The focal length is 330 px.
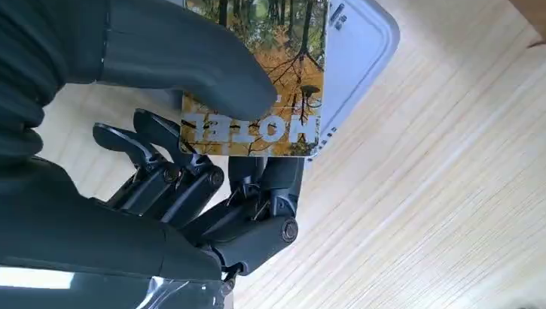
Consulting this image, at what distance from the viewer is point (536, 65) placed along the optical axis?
188 mm

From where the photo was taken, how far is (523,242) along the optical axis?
0.825 feet

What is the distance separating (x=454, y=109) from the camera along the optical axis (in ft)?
0.634

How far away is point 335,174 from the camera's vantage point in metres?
0.201

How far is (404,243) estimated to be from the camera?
0.235 m

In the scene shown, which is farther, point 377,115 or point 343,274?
point 343,274

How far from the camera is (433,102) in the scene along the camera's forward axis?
0.189 m

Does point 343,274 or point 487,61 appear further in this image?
point 343,274

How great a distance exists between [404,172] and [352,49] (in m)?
0.100

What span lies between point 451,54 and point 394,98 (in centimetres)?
3.7

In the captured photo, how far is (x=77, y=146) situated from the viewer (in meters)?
0.174

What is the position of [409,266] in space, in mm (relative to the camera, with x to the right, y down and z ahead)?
(103, 85, 246)

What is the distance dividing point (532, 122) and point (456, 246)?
100 millimetres

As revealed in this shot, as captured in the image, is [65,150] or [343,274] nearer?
[65,150]

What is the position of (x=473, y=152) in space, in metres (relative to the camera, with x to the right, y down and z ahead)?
(0.128, -0.001, 0.209)

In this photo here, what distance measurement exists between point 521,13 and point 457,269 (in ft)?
0.605

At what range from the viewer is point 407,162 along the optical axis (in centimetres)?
20.5

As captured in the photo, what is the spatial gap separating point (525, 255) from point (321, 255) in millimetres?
169

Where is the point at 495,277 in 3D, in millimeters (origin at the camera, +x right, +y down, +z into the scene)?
(181, 100, 264)

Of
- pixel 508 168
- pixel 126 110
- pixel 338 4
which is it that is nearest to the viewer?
pixel 338 4

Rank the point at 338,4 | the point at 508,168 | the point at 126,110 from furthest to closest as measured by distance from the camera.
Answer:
the point at 508,168 → the point at 126,110 → the point at 338,4

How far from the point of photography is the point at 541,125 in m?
0.208

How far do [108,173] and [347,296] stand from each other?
0.636 feet
